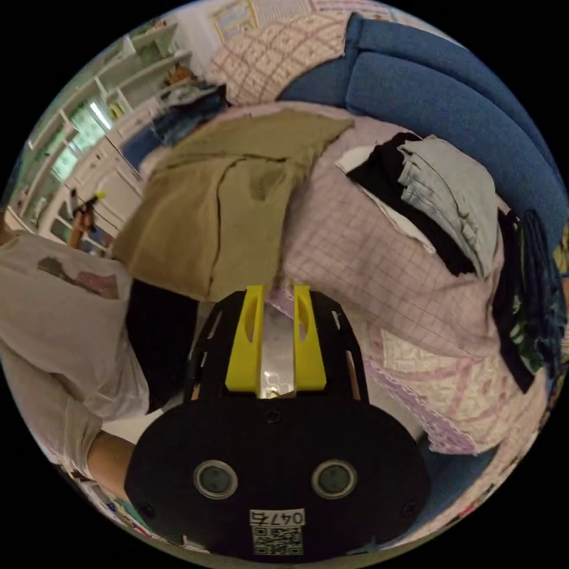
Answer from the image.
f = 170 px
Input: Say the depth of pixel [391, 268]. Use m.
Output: roughly 0.363 meters
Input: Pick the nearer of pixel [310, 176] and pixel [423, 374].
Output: pixel [423, 374]
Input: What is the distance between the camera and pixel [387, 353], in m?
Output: roughly 0.391 meters
